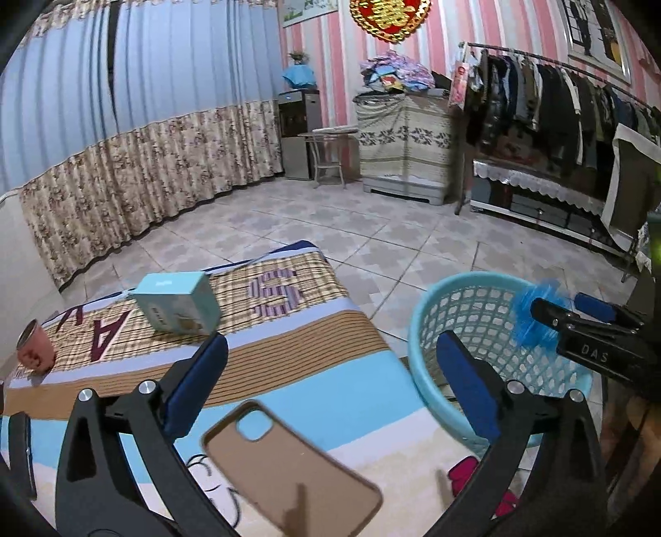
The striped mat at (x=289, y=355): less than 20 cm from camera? no
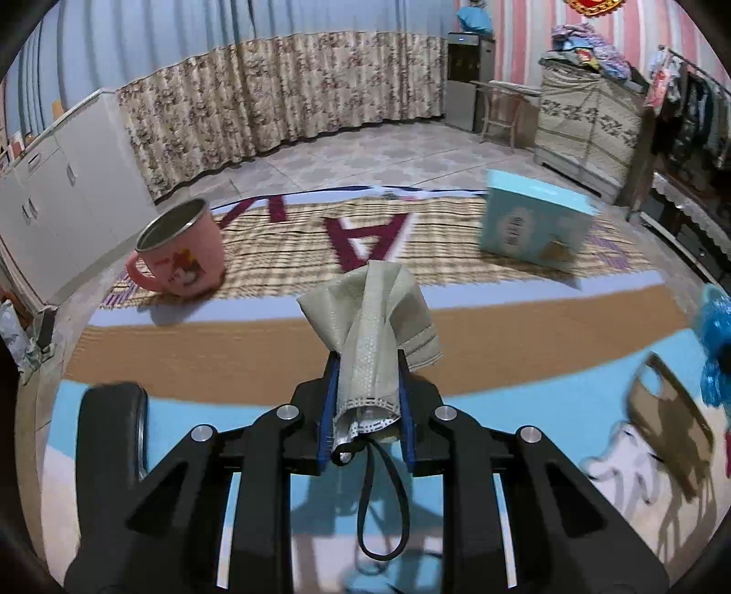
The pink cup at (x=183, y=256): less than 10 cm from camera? no
